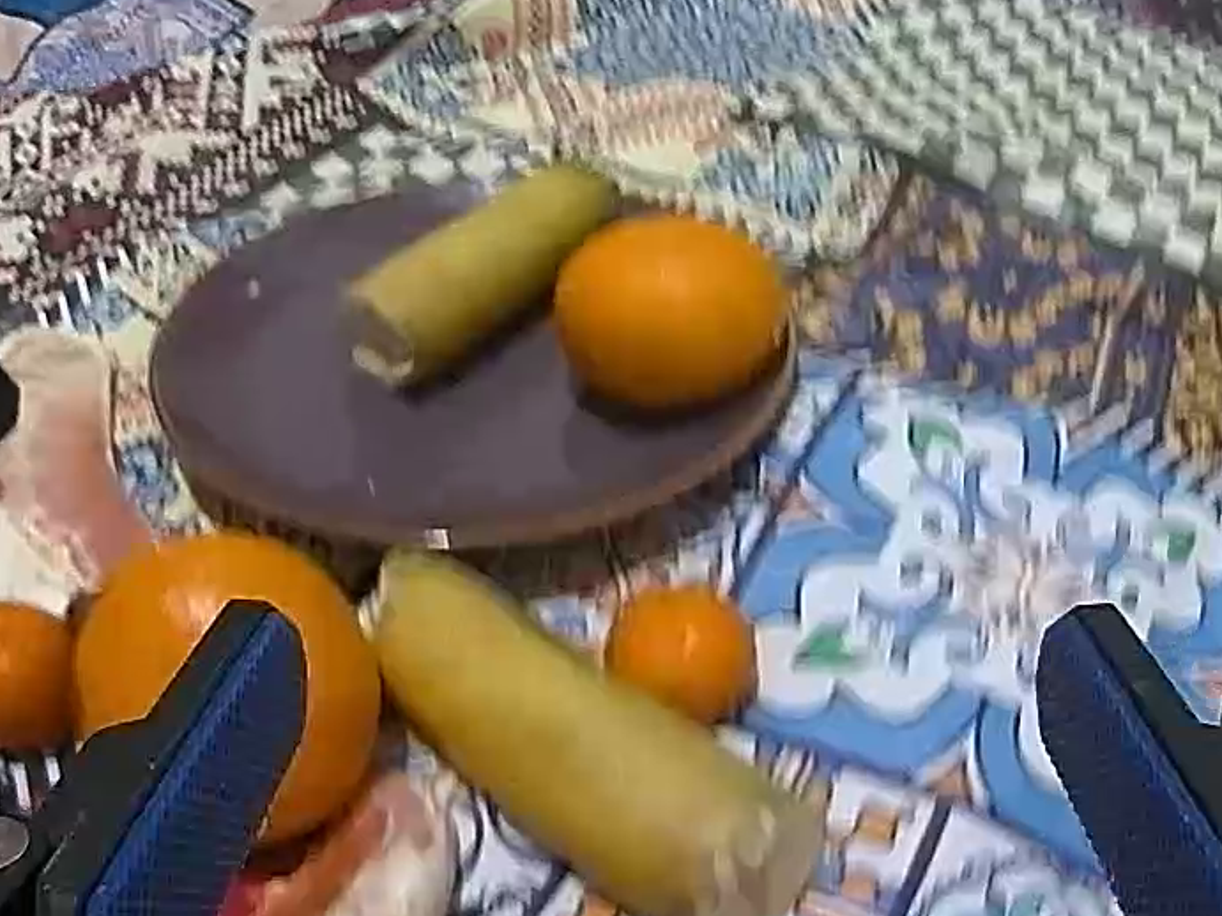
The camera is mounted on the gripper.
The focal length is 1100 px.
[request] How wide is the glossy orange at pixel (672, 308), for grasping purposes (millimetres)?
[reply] 66 millimetres
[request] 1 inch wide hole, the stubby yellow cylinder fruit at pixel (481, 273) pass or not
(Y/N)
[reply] N
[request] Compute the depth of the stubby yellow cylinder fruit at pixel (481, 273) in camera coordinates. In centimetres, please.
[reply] 32.4 centimetres
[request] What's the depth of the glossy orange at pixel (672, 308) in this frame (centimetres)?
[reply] 29.0 centimetres
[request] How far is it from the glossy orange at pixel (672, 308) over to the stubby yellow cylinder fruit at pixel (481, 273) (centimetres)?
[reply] 6.7 centimetres
